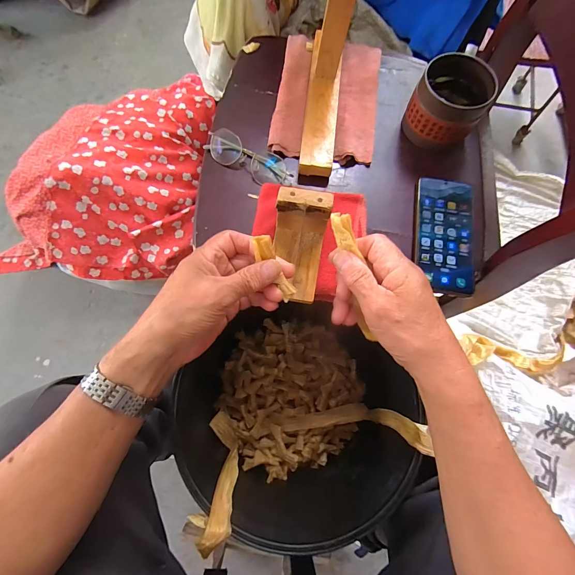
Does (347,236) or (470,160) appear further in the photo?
(470,160)

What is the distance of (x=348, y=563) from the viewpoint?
2.159 ft

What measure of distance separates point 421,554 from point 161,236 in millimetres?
713

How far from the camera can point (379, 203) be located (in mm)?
428

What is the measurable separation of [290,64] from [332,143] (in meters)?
0.174

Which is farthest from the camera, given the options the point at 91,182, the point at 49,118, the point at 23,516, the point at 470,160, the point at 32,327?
the point at 49,118

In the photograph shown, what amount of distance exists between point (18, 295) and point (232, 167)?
2.553 ft

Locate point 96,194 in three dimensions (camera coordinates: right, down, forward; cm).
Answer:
(-41.8, -20.4, 66.6)

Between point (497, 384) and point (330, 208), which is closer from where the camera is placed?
point (330, 208)

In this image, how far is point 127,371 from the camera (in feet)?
0.775

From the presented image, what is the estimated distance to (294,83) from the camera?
0.470 metres

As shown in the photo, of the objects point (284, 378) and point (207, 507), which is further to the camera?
point (284, 378)

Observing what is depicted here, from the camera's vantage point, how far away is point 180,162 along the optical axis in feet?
2.526

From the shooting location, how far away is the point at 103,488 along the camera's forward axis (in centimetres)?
24.7

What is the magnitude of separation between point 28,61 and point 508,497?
5.602ft

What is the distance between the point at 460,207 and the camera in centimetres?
41.3

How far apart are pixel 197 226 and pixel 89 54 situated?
1217 mm

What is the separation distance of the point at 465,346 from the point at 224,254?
1.711 feet

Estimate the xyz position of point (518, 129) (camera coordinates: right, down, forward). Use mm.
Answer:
(731, -500, 961)

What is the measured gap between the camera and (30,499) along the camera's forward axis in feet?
0.691

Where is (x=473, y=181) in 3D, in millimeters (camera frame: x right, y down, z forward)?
(265, -150, 433)

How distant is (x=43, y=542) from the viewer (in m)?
0.217

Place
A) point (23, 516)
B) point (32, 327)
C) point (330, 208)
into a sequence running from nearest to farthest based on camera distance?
1. point (23, 516)
2. point (330, 208)
3. point (32, 327)
